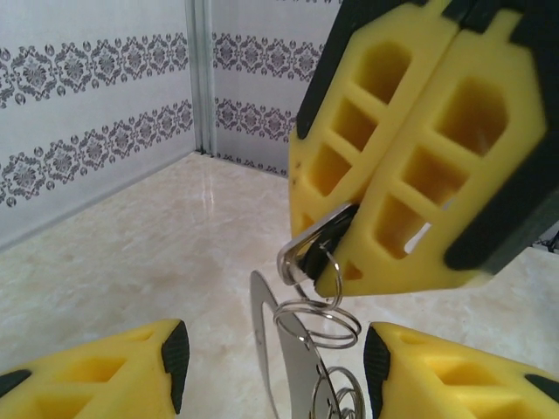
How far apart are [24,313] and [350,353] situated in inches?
14.12

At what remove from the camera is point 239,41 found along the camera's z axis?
0.690 m

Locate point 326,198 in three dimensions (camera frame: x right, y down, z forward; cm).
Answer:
(1.2, -0.3, 7.9)

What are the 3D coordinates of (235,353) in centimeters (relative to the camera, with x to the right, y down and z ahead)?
(-3.9, 14.4, 34.7)

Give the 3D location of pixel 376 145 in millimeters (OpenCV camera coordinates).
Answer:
(20, -13, 67)

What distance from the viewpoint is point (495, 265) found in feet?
0.186

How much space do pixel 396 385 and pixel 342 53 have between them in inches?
2.78

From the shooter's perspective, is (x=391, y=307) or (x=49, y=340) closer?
(x=49, y=340)

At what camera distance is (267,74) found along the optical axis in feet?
2.284

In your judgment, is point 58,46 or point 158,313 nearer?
point 158,313

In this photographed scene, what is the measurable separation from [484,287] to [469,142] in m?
0.468

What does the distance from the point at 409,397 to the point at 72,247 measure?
0.511 meters

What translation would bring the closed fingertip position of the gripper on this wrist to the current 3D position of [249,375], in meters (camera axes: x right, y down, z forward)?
(-0.024, 0.123, 0.235)

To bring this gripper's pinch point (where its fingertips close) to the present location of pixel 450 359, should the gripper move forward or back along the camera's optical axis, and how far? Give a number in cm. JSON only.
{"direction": "back", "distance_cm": 2.2}

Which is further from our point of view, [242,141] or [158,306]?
[242,141]

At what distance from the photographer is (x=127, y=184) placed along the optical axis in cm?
66.2

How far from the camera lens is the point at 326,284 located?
0.267 ft

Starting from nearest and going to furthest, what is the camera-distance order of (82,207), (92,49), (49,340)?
1. (49,340)
2. (92,49)
3. (82,207)

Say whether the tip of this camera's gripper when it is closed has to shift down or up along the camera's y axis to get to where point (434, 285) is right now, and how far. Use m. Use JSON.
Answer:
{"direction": "up", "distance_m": 0.021}

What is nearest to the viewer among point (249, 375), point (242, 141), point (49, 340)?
point (249, 375)

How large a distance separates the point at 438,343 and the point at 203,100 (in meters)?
0.778

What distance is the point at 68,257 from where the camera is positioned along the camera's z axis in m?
0.459

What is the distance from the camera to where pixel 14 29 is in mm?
438

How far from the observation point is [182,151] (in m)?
0.792

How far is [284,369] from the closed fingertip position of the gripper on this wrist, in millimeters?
270

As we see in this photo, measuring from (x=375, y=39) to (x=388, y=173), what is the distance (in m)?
0.026

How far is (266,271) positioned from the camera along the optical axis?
1.491ft
